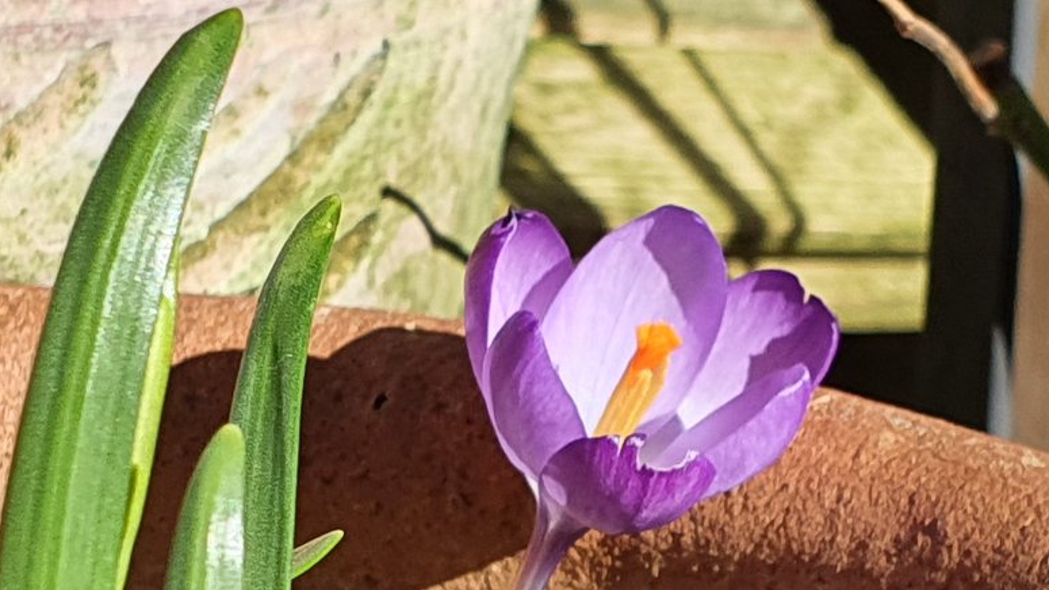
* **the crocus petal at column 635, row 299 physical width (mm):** 20
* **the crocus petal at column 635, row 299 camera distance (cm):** 35.8
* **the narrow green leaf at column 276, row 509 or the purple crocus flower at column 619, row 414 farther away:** purple crocus flower
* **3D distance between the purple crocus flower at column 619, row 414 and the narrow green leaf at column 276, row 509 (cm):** 6.7
